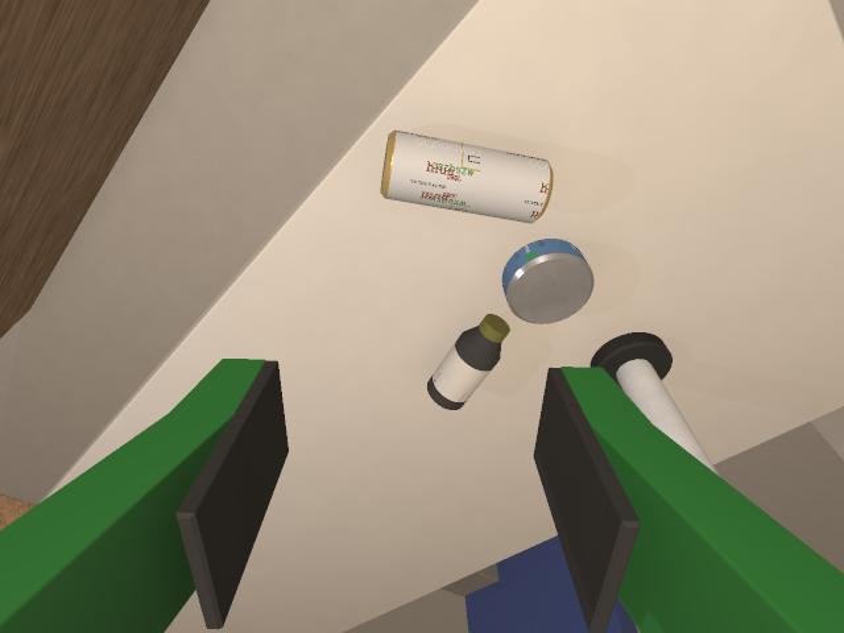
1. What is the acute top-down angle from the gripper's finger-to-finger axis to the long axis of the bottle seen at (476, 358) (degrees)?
Around 66°
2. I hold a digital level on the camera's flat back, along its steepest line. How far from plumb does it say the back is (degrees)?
Around 51°
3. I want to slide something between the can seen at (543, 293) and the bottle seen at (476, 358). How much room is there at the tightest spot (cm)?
Around 1.8 centimeters
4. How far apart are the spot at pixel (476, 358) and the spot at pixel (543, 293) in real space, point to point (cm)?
Around 9.6 centimeters
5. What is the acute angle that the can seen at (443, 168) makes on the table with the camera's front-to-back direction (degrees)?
Around 76°
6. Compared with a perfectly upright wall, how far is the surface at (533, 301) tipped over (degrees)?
Around 90°
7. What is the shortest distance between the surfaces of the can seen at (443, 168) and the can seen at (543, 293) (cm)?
Around 3.9 centimeters
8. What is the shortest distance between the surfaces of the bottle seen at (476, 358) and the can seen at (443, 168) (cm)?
Around 11.6 centimeters
